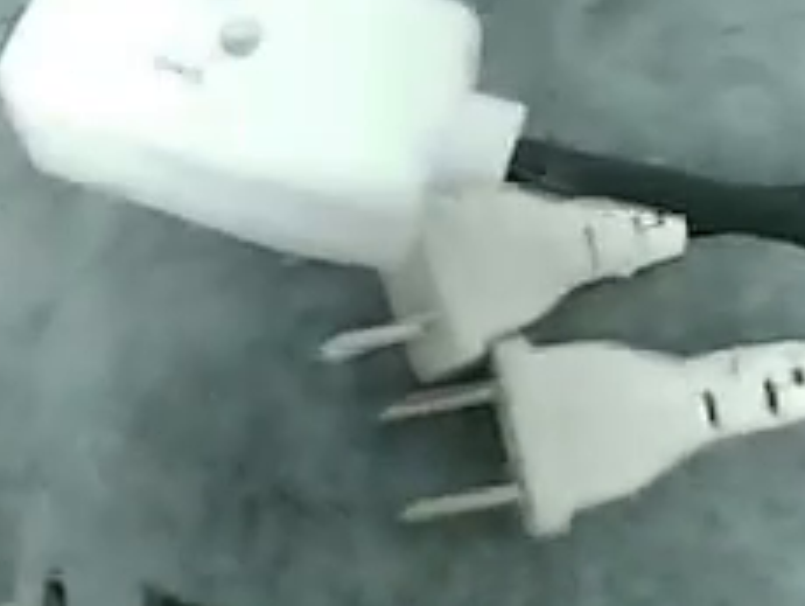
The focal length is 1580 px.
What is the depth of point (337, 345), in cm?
19.5
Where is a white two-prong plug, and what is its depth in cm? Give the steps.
Location: (600, 418)
Edges: (609, 500), (611, 345)
Size in pixels = sqrt((611 - 609)^2 + (500 - 345)^2) = 155 px
Real size: about 1.8 cm
Distance = focal length * real size / size in pixels = 1580 * 1.8 / 155 = 18.3 cm
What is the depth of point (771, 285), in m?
0.20
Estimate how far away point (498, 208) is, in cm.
18.9
